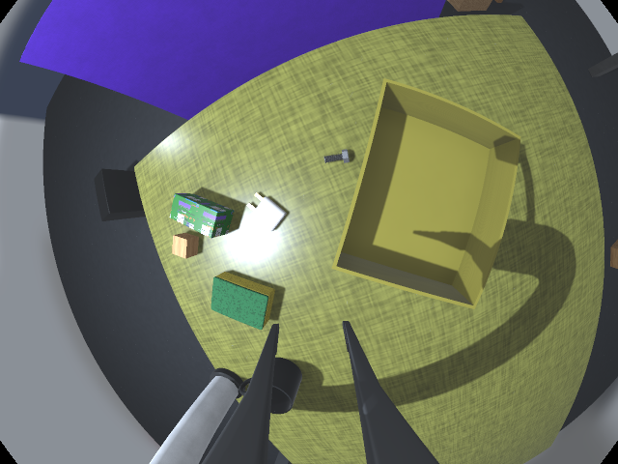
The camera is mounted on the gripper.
**i need the depth for the charger near (267, 212)
(in millimetres)**
370 mm.

**Give me the range from the camera to the mug near (284, 382). (in millimetres)**
354 mm.

**Determine whether the bolt near (338, 157) or the surface at (230, 37) is closer to the camera.**
The bolt near (338, 157).

**Please report the distance between the lens and the sponge near (241, 300). (in millimetres)**
372 mm.

**Which is farther out, the bin near (430, 197) or the block near (185, 245)?**
The block.

**If I'm looking through this camera, how far away is the box near (201, 215) (millimetres)?**
349 mm.

**I'd like the distance from the camera to the surface at (284, 363). (in millimetres)**
400 mm.

**Next, the distance between the box near (201, 215) and the mug near (284, 382). (in millimetres)**
324 mm.

